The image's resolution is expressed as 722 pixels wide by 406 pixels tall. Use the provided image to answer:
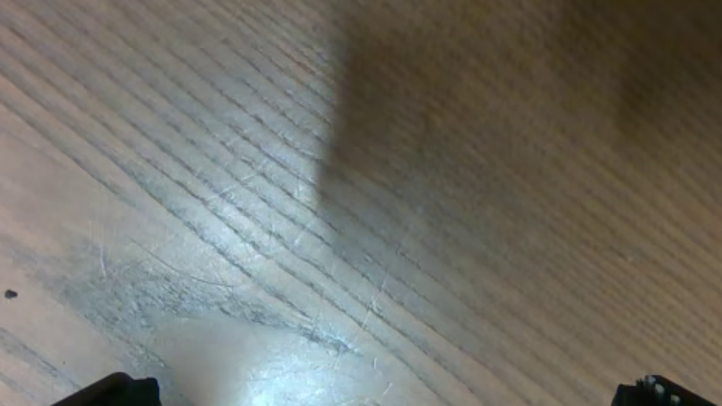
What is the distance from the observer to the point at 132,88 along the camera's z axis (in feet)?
0.52

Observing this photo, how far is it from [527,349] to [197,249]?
11.8 centimetres

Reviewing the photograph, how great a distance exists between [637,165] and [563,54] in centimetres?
4.2

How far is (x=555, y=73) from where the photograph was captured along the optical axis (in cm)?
14.6

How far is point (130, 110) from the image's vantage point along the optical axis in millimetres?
160

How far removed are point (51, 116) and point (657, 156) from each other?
0.618 ft

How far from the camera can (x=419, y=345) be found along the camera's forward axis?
0.563 ft

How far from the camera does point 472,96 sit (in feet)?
0.49

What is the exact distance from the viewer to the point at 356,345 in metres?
0.17

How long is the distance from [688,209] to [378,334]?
0.11 metres

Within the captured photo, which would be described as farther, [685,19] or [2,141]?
[2,141]

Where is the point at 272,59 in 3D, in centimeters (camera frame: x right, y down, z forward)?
(-2.6, -4.2, 15.2)

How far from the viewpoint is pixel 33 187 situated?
0.554 feet

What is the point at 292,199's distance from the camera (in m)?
0.16

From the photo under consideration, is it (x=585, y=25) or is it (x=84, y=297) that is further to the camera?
(x=84, y=297)

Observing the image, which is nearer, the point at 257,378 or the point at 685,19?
the point at 685,19

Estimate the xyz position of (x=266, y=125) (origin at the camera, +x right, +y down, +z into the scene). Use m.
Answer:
(-0.029, -0.024, 0.158)

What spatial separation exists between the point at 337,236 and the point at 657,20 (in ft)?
0.38

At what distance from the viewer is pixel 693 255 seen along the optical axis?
0.16 meters

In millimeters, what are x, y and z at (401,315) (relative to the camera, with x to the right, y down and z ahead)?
(14, 39, 169)

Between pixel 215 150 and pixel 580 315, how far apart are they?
0.431ft
